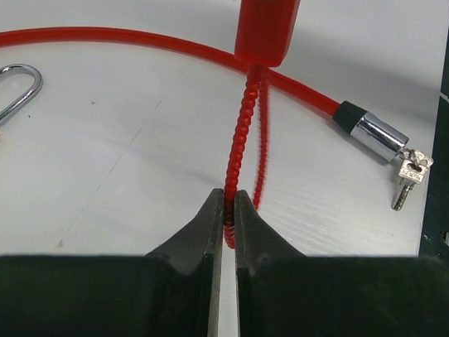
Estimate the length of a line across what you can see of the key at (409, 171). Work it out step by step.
Real size ≈ 4.4 cm
Endpoints: (392, 202), (421, 152)
Apparent size = √((421 − 392)² + (202 − 152)²) = 58 px
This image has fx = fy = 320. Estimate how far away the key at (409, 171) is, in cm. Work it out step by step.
Depth = focal length × real size / apparent size = 320 × 4.4 / 58 = 24.3 cm
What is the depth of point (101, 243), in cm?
22.7
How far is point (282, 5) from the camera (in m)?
0.098
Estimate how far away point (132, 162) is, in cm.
26.1
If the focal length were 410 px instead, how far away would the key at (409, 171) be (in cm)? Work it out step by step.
Depth = focal length × real size / apparent size = 410 × 4.4 / 58 = 31.1 cm
